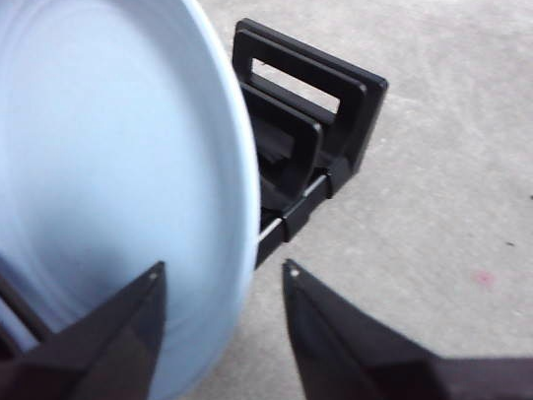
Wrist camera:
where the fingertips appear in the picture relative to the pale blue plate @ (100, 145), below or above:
Below.
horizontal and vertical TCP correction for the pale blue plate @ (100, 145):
5.1 cm to the left / 2.3 cm up.
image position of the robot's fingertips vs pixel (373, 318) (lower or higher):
Higher.
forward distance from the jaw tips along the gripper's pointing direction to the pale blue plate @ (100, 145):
6.3 cm.
